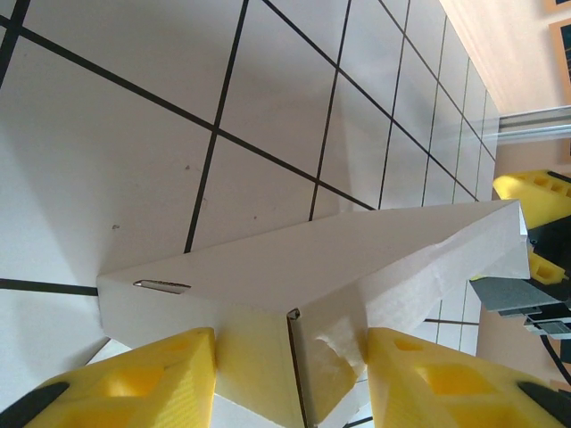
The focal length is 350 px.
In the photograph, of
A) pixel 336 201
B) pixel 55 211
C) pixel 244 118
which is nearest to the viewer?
pixel 55 211

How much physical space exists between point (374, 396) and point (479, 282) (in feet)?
0.697

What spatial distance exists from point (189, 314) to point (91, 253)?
8.4 cm

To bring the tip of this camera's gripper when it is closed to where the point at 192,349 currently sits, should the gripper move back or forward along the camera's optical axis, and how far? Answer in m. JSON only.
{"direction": "back", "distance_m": 0.018}

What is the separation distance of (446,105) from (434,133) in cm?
6.1

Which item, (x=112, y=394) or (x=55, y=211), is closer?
(x=112, y=394)

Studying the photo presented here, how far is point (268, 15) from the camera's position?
0.781ft

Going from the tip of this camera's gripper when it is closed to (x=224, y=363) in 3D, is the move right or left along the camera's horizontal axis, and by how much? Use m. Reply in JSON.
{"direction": "left", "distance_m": 0.018}

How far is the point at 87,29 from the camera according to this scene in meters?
0.159

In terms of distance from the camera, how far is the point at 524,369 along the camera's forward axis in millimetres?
576

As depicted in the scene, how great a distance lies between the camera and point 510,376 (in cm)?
6.5

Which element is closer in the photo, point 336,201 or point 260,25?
point 260,25

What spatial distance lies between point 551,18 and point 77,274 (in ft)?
1.919

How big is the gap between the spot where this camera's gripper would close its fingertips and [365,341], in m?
0.021

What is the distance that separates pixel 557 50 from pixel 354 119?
393mm

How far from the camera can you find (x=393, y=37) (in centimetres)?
36.3

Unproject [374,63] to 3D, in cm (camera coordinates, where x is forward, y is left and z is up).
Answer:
(33.7, -8.7, 14.6)

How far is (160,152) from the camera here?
18.6cm

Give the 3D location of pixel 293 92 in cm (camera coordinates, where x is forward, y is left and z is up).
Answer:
(25.8, -0.7, 9.0)

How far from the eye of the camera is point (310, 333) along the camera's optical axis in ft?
0.264

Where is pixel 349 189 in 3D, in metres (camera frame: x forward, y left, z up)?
(0.313, -0.058, 0.023)

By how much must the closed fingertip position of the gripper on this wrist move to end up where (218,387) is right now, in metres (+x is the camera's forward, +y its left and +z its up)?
(0.007, 0.020, -0.015)

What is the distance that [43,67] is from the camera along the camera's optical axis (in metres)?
0.147

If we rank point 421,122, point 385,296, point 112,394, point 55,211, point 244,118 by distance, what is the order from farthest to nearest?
1. point 421,122
2. point 244,118
3. point 55,211
4. point 385,296
5. point 112,394

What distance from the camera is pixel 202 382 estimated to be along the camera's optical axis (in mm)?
79

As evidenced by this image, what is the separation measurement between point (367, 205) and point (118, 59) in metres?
0.239

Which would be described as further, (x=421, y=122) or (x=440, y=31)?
(x=440, y=31)
